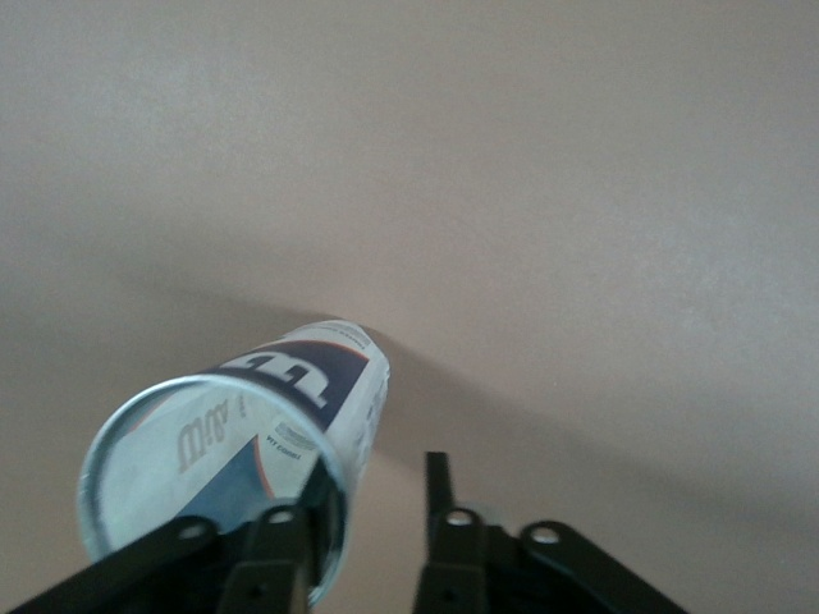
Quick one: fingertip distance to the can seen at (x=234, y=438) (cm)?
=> 7.5
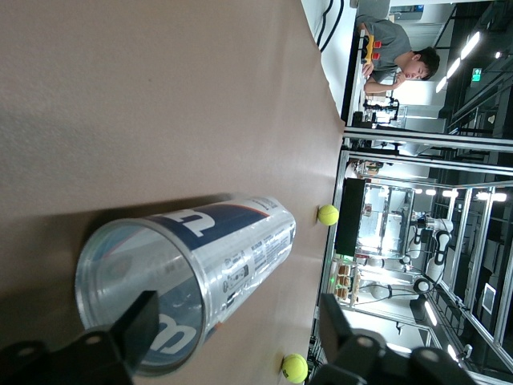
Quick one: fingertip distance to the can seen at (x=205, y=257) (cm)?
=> 3.7
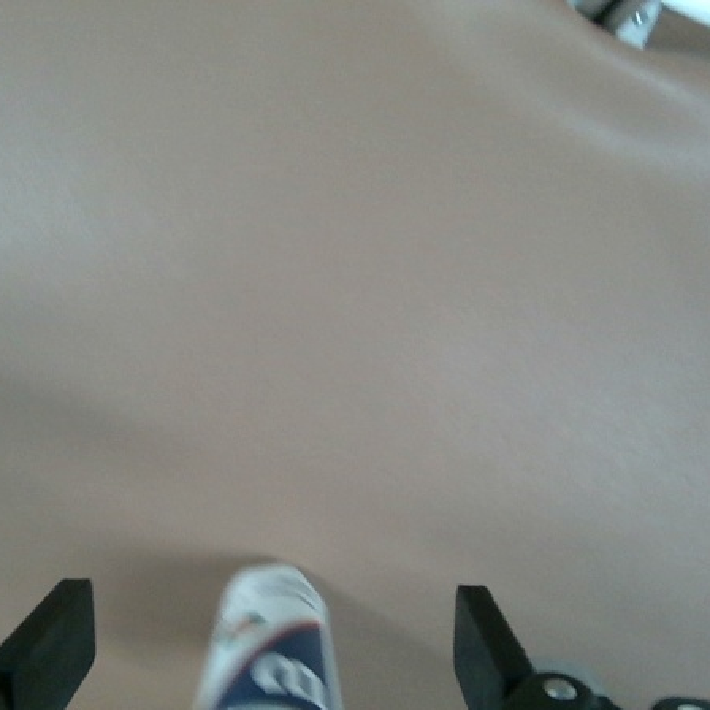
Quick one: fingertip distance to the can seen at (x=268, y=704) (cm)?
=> 16.2
